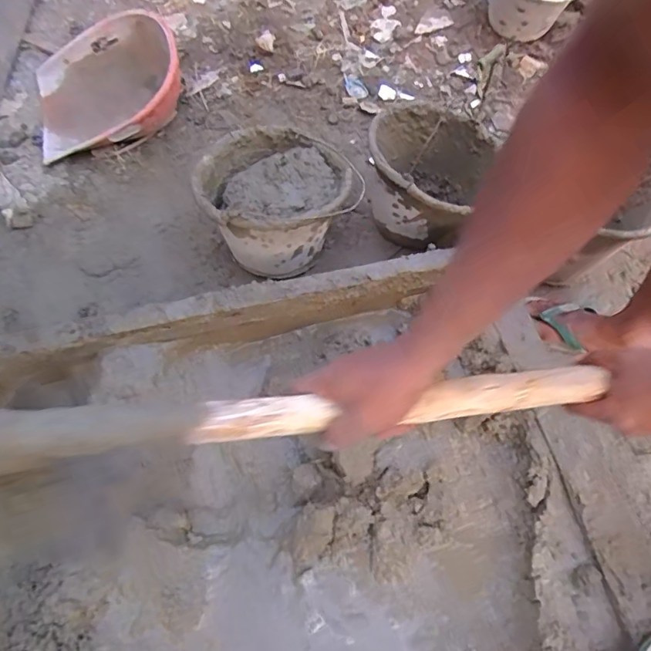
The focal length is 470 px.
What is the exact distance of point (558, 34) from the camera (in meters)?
1.451

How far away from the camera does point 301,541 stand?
72.1 centimetres

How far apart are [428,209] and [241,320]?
1.403ft

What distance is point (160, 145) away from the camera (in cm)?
123.6

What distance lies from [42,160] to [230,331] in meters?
0.764

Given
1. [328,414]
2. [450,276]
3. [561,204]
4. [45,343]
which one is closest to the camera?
[561,204]

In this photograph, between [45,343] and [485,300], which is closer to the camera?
[485,300]

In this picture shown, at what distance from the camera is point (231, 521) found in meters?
0.802

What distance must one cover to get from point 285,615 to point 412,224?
2.433 ft

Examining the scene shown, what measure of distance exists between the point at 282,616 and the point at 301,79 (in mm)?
1325

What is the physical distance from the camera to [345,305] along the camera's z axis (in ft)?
2.979

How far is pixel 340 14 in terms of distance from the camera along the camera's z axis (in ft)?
4.952

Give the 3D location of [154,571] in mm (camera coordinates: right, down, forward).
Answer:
(-256, 369, 713)

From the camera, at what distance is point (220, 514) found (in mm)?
812

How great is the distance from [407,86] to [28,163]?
103.5 cm

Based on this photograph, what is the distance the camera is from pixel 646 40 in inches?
11.08

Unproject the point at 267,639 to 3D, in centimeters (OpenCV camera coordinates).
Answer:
(-8.6, 46.2, 69.9)

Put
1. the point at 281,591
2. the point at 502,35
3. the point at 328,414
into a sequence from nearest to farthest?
the point at 328,414, the point at 281,591, the point at 502,35

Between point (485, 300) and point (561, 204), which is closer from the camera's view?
point (561, 204)

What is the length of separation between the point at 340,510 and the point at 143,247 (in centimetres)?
72.7

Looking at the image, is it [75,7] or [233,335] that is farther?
[75,7]

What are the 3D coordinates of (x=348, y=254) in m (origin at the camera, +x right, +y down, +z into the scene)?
(0.051, -0.159, 1.071)

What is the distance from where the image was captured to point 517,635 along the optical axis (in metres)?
0.653
